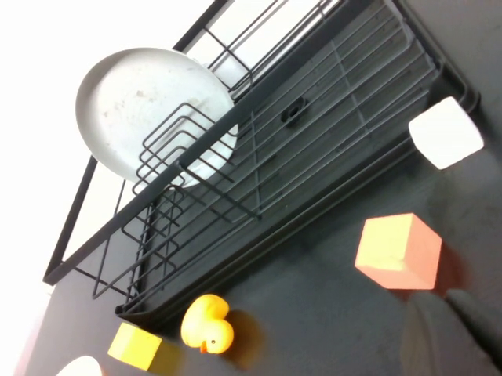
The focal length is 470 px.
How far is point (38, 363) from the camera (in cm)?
74.3
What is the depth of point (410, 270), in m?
0.31
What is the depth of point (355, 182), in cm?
42.4
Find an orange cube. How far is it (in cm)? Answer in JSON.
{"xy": [395, 250], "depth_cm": 31.4}
